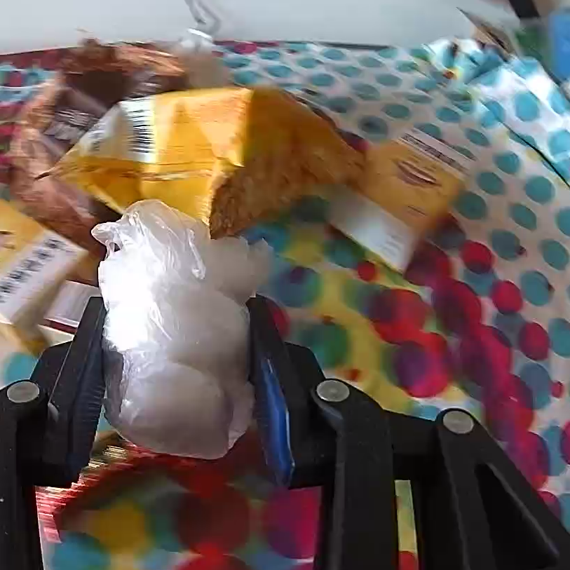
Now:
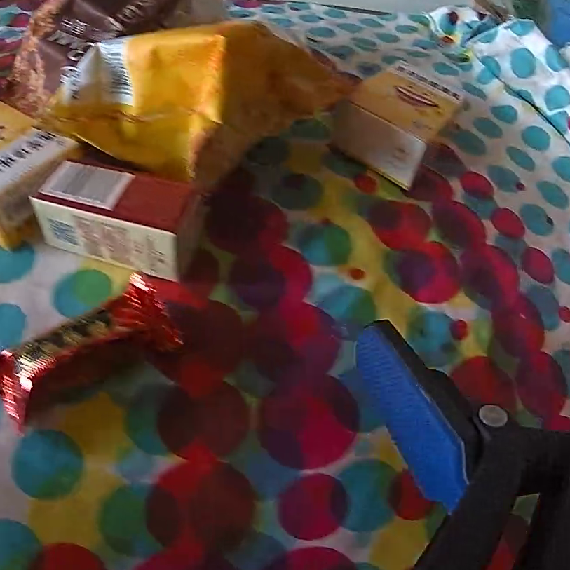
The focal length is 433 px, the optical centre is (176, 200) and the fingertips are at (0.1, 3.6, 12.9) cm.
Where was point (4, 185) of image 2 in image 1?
[20, 304]
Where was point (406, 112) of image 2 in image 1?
[409, 195]
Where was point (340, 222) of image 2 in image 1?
[340, 320]
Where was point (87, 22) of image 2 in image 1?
[87, 112]
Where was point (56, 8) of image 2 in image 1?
[52, 99]
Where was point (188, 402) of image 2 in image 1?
[200, 506]
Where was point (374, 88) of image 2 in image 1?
[379, 166]
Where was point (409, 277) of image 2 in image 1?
[405, 373]
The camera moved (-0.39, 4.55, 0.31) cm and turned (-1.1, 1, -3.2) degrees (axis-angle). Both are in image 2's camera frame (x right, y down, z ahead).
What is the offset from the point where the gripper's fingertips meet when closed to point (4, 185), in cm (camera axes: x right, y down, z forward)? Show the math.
Match in image 1: (20, 304)
Lens distortion: too large to triangulate
Depth ≈ 16.9 cm
Right of the camera ≈ -7.1 cm
Down from the camera ≈ -0.6 cm
Offset = (right, down, depth) − fingertips = (-7.1, -0.6, 16.9) − (0.1, 3.6, 12.9) = (-7.2, -4.2, 4.0) cm
Between the fingers? no
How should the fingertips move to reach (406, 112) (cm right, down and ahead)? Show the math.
Match in image 1: (409, 195)
Lens distortion: too large to triangulate
Depth ≈ 19.2 cm
Right of the camera ≈ 11.5 cm
Down from the camera ≈ -4.4 cm
Offset = (right, down, depth) − fingertips = (11.5, -4.4, 19.2) − (0.1, 3.6, 12.9) = (11.4, -8.0, 6.3) cm
Between the fingers? no
